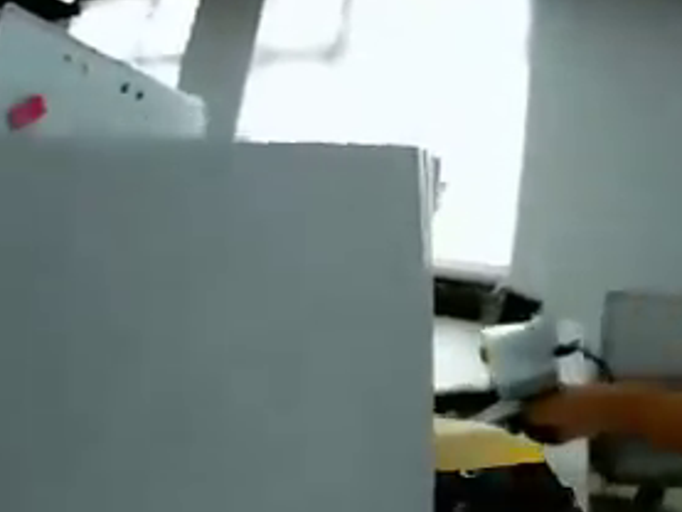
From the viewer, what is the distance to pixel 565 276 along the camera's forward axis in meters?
2.324

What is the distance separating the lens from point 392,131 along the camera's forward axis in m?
2.745

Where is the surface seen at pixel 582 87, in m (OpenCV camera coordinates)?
(1.222, -0.831, 2.321)

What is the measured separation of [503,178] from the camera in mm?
2481

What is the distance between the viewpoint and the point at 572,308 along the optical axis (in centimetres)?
229.8

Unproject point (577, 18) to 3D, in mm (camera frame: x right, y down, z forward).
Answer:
(1256, -1242, 2342)

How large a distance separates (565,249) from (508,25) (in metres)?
1.251

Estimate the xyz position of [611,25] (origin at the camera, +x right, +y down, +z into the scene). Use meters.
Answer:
(1.424, -1.180, 2.261)

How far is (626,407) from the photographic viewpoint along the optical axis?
45.0 cm

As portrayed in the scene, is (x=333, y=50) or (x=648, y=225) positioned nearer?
(x=648, y=225)

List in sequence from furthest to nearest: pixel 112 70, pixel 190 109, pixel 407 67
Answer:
pixel 407 67 > pixel 190 109 > pixel 112 70

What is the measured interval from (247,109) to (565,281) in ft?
7.040

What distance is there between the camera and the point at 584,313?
2.271m

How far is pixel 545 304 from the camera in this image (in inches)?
92.77

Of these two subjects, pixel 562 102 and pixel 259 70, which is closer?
pixel 562 102

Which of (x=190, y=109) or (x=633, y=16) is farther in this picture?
(x=633, y=16)

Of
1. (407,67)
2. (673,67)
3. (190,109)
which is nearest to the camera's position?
(190,109)

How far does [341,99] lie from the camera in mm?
2892

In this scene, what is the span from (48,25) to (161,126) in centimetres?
54.0

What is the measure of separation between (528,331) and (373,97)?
2.523 meters

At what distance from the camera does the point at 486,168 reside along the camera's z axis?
252.0 centimetres

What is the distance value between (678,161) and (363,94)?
1.753m

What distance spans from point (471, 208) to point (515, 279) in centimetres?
42.6
